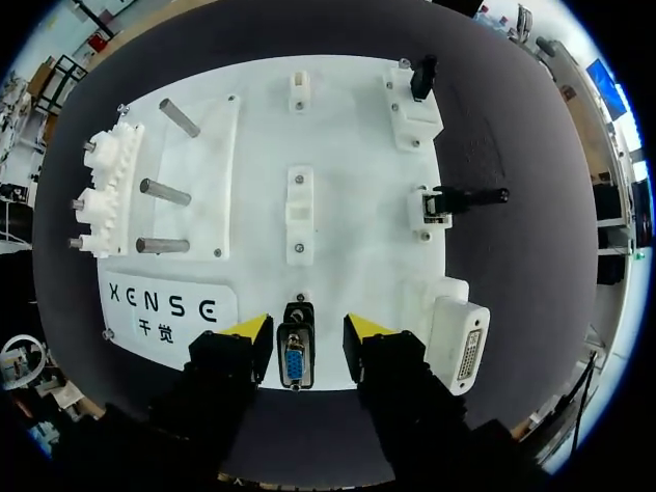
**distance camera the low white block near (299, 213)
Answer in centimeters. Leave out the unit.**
12.5

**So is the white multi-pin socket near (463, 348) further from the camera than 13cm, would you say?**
no

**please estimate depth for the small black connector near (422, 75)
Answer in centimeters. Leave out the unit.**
8.9

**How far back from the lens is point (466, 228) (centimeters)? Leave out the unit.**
14.0

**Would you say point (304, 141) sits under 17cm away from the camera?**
yes

